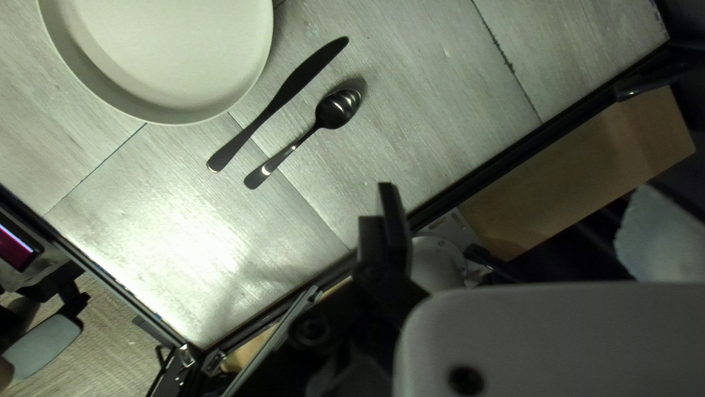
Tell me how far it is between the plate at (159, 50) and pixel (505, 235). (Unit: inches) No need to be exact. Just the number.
20
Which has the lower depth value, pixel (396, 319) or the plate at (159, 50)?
pixel (396, 319)
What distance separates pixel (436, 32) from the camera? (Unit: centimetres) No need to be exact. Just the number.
46
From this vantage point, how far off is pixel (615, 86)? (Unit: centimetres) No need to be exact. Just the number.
47
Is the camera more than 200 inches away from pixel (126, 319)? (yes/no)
No
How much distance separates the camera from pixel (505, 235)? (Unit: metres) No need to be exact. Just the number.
0.57
